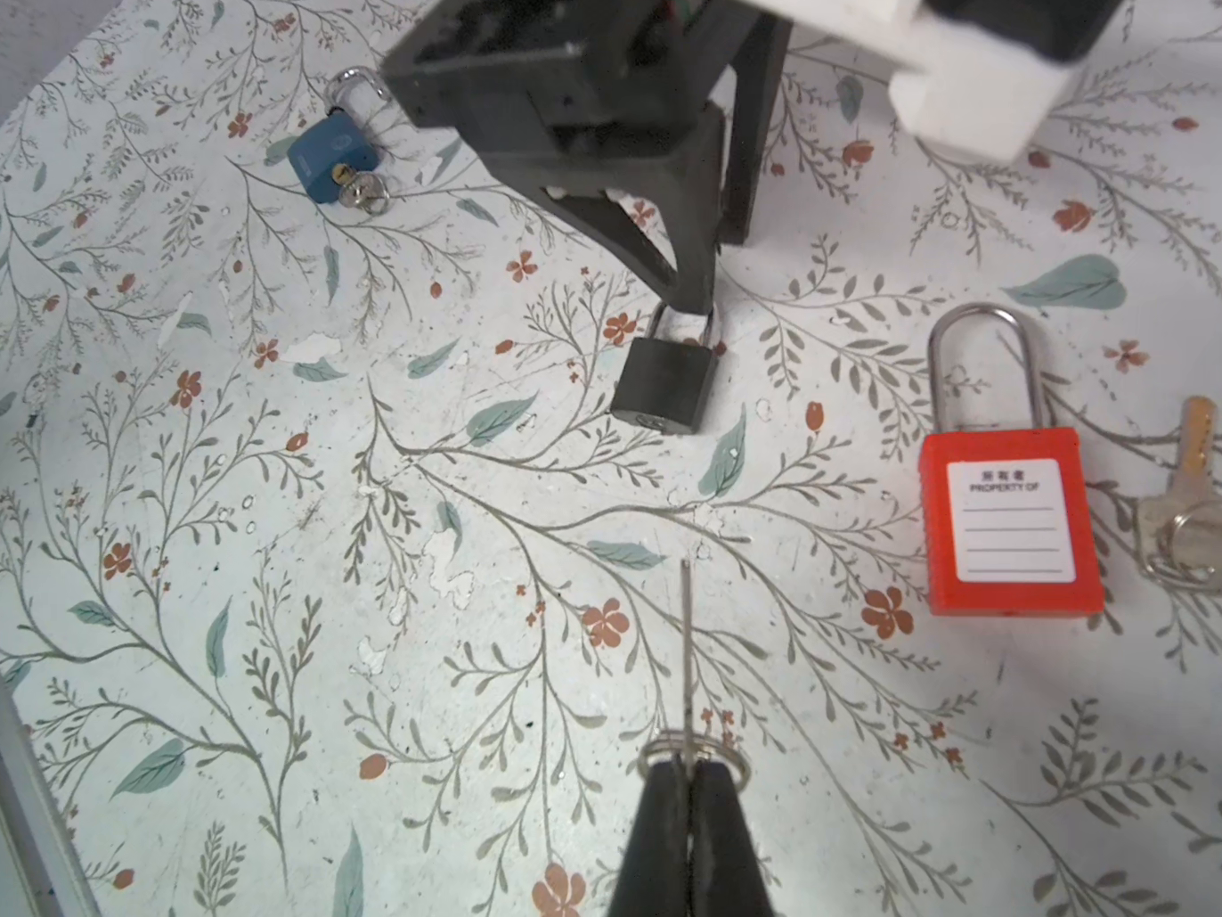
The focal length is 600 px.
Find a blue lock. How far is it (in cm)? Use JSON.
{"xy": [333, 158], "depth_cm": 29.0}
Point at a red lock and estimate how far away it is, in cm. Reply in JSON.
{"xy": [1010, 530], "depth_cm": 15.5}
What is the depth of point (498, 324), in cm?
24.9
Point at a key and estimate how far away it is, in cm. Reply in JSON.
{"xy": [687, 650], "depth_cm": 18.6}
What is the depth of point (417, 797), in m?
0.194
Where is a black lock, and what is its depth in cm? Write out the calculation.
Pixel: (664, 380)
Opposite edges: (627, 354), (712, 377)
Apparent span = √((712 − 627)² + (377 − 354)²) = 88 px
Actual span ≈ 3.2 cm
Distance from the camera = focal length × actual span ÷ apparent span = 600 × 3.2 ÷ 88 = 21.8 cm
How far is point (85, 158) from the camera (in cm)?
38.5
